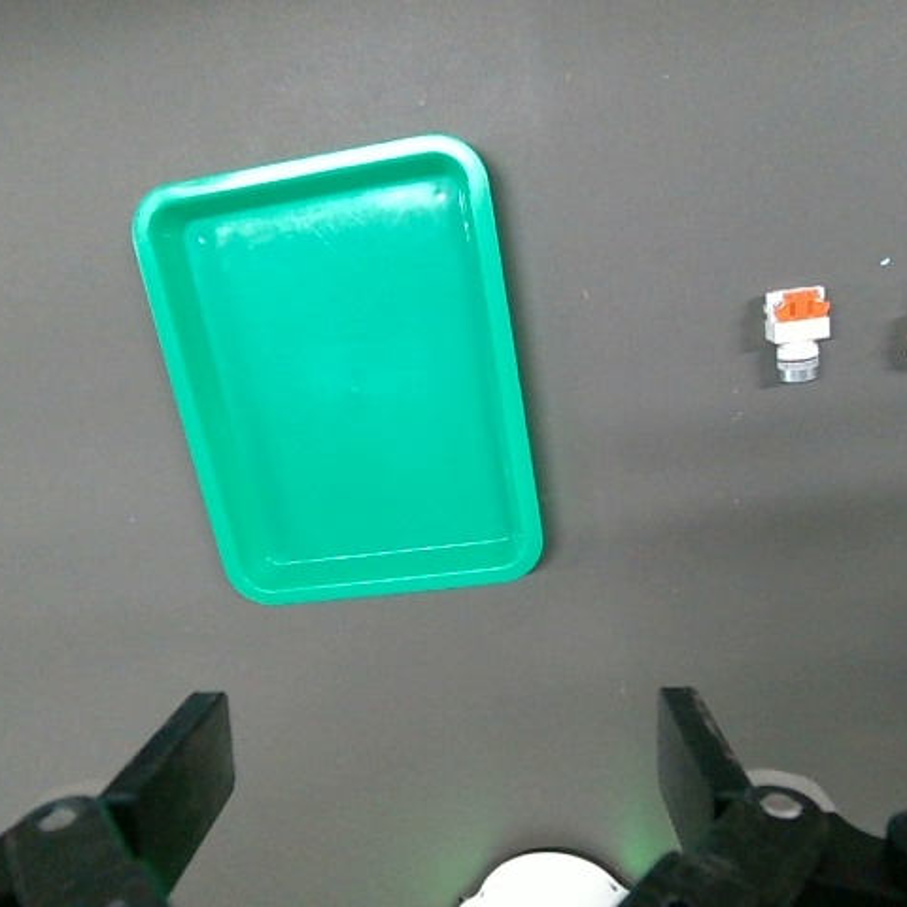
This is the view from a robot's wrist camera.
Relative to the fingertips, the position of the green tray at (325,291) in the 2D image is higher.
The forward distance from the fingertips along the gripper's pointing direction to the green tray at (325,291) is 40.2 cm.
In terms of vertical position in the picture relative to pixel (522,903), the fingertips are further up.
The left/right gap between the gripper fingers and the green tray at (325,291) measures 11.6 cm left.
